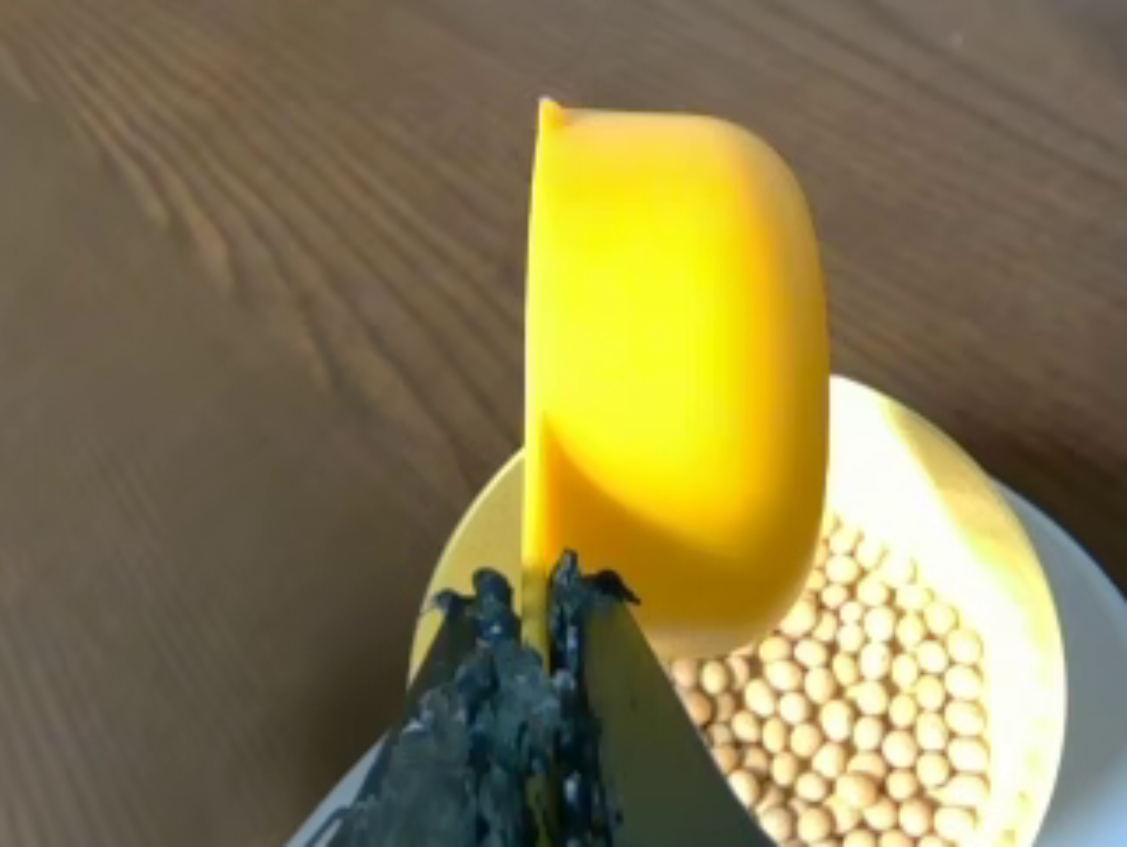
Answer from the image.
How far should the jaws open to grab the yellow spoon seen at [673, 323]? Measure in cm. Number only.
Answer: 3.1
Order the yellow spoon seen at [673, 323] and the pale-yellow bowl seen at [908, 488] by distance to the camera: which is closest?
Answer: yellow spoon
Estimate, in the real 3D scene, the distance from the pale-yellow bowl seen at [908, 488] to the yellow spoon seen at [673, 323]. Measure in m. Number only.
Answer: 0.133
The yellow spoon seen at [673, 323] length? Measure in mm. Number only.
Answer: 56
